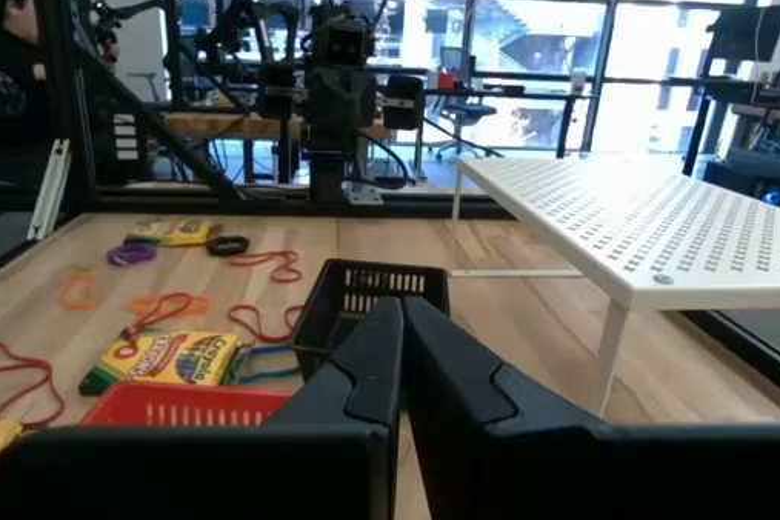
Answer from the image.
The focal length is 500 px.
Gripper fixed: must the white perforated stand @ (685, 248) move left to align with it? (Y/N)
Y
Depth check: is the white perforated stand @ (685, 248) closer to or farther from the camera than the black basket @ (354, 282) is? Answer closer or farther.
closer
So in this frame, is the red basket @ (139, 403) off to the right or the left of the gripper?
left
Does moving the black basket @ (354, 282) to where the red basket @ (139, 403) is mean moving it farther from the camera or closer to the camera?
closer
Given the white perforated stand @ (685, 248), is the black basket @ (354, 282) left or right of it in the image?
left
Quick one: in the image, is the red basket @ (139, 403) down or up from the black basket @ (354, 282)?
down
